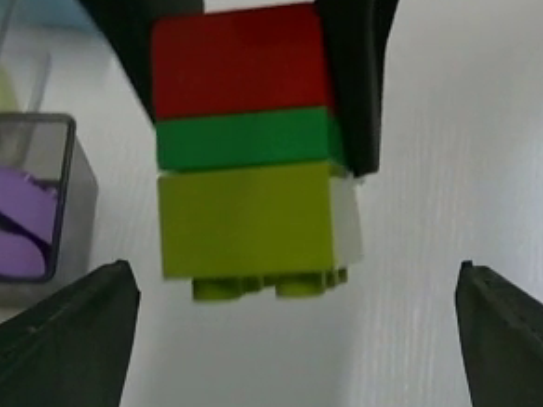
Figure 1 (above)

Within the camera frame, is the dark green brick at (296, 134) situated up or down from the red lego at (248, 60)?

down

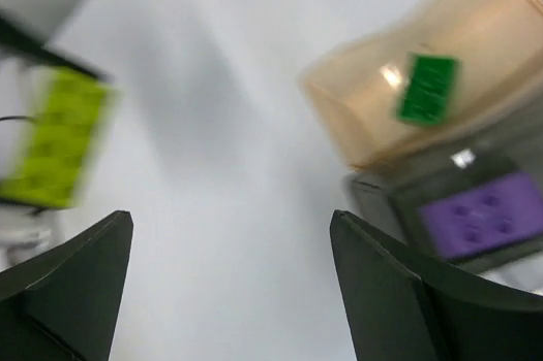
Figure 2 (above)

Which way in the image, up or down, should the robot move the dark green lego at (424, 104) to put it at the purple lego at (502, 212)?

down

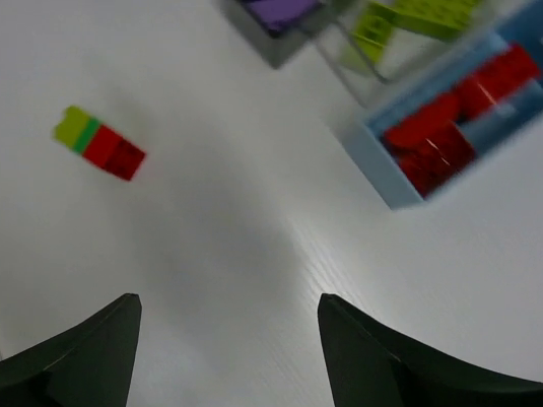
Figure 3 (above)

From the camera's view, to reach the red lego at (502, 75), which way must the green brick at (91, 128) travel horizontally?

right

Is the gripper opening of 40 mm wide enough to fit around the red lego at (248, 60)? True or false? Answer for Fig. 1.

true

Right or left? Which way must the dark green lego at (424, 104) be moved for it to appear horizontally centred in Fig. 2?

left

